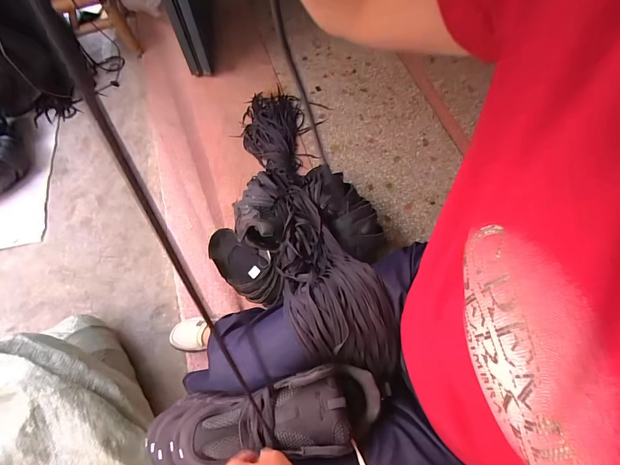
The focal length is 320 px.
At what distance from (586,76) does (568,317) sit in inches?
4.51

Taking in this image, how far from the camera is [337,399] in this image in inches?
15.17

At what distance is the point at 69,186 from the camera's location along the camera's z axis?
1159 millimetres

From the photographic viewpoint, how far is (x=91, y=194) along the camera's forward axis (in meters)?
1.150

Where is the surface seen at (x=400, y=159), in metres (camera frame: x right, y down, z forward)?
(0.332, -0.268, 1.167)

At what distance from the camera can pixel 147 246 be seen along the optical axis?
104.2 centimetres

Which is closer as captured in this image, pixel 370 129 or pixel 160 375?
pixel 160 375

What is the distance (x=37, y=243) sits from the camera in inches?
42.19

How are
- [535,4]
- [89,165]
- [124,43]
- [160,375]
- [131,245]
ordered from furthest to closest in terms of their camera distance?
1. [124,43]
2. [89,165]
3. [131,245]
4. [160,375]
5. [535,4]

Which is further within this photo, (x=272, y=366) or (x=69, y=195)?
(x=69, y=195)

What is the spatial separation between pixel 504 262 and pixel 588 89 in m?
0.092

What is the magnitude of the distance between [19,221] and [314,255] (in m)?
1.018

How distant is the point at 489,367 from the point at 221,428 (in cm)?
31.9

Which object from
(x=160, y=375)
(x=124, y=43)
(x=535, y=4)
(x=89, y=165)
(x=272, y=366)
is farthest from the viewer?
(x=124, y=43)

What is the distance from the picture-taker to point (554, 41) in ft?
0.533

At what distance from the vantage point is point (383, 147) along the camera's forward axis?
1195 millimetres

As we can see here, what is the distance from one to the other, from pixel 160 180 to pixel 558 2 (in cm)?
117.1

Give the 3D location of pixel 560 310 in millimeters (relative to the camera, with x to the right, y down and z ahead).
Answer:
(117, 36, 143)

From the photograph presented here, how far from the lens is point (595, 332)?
5.28 inches

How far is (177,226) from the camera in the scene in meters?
1.046

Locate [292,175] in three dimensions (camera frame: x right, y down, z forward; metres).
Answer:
(-0.055, -0.188, 1.073)

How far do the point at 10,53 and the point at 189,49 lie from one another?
21.35 inches

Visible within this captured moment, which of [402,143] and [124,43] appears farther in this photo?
[124,43]
